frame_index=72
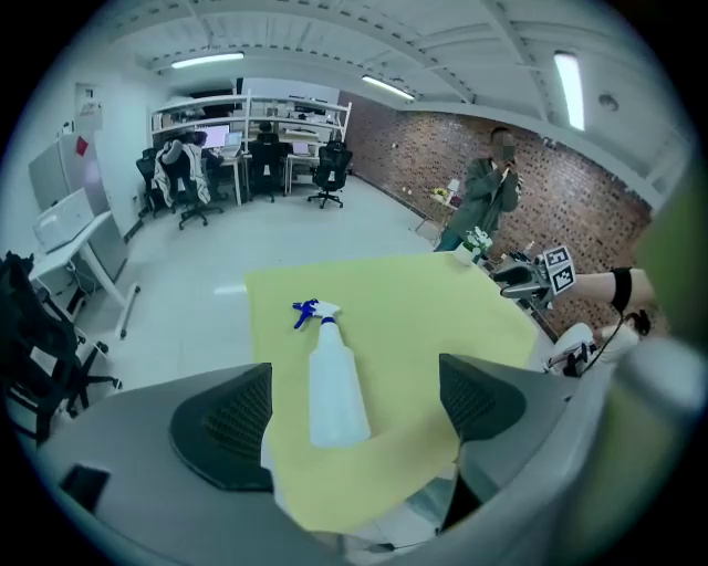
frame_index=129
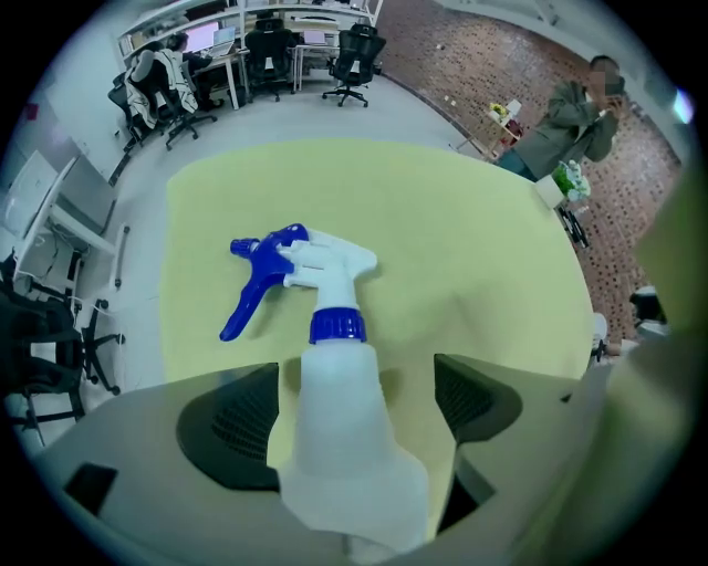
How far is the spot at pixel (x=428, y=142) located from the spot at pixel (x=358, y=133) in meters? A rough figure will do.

1.0 m

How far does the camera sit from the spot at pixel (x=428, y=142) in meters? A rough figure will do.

1.7 m

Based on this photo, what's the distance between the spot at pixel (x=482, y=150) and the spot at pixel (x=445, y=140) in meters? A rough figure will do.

0.9 m

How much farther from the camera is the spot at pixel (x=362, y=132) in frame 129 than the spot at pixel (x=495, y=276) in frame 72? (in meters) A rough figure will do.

1.1 m

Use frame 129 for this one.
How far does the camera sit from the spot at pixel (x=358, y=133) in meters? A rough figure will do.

1.4 m

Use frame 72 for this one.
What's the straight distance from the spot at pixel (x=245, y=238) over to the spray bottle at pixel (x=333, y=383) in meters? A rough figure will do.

2.0 m

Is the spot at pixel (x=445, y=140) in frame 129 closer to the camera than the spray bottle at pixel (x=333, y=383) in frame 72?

No

